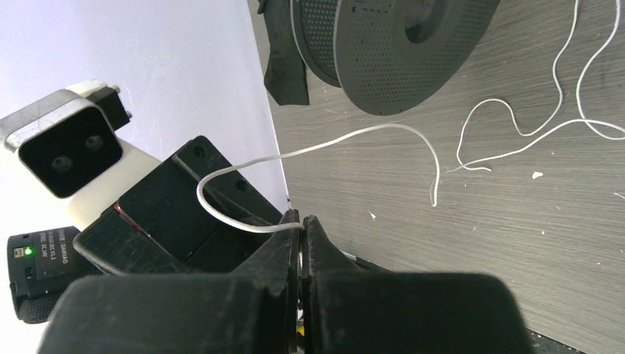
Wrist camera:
Query: Depth of the surface at (597, 98) from the viewer?
Result: 10.6 in
Query: Which is more close to camera, the surface at (144, 140) or the surface at (444, 108)?
Result: the surface at (444, 108)
Query: Could you estimate how far the surface at (278, 240) is from the camera?
Result: 4.2 in
Query: Which is at a greater distance from the camera, the surface at (330, 320) or the surface at (516, 51)?
Result: the surface at (516, 51)
Query: depth from camera for the surface at (413, 119)
Result: 17.3 in
